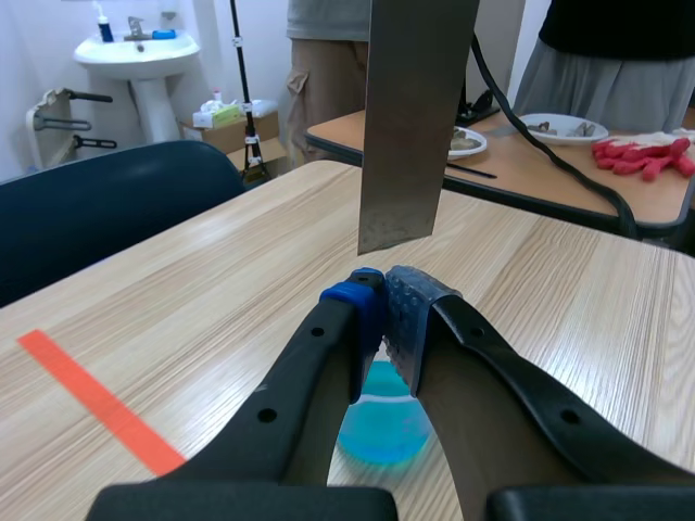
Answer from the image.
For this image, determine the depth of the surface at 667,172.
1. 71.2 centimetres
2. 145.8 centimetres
1
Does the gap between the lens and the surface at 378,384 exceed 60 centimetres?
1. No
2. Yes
1
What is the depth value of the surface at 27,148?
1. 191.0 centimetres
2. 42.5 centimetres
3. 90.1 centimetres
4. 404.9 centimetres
1
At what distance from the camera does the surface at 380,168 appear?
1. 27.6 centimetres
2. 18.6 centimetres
2
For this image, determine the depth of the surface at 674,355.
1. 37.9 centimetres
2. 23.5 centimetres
1
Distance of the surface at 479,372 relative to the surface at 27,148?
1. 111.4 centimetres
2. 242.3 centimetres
2
